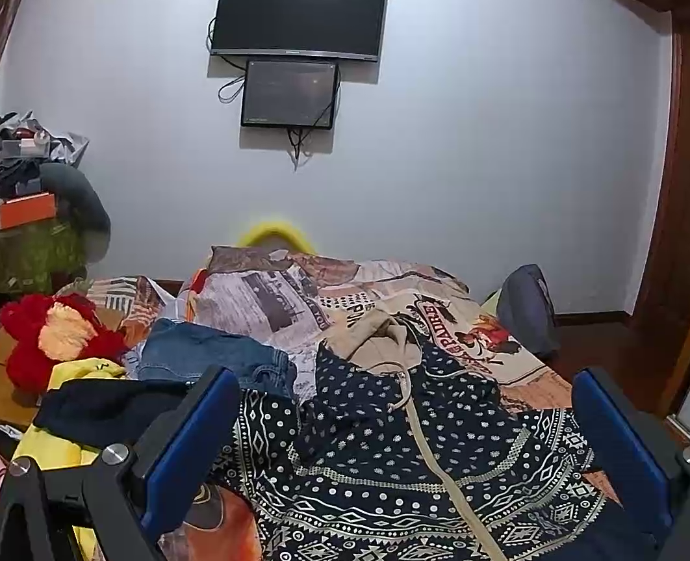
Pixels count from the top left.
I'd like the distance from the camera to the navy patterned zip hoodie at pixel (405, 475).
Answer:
Estimated at 17.3 inches.
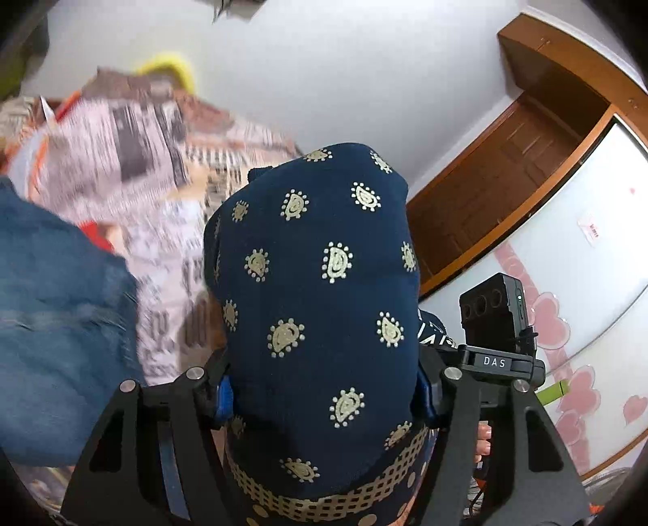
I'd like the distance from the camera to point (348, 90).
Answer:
Estimated at 47.7 inches.
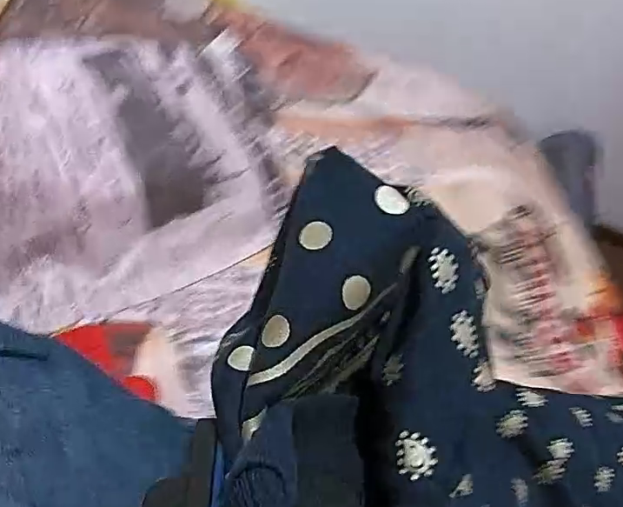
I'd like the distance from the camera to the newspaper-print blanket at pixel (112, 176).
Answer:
Estimated at 14.7 inches.
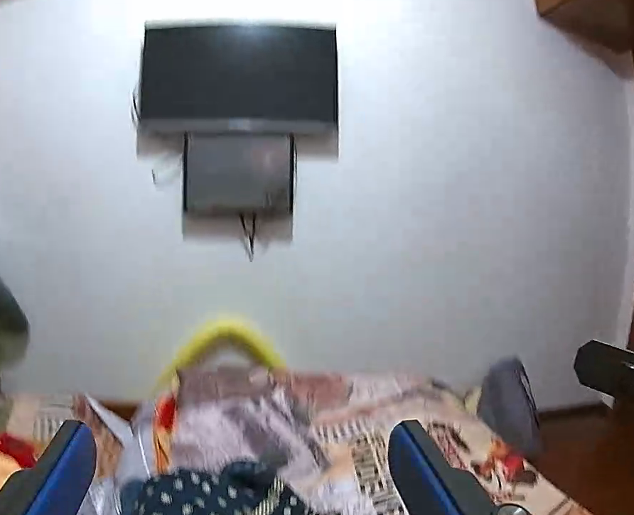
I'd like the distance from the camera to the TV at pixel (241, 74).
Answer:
Estimated at 59.5 inches.
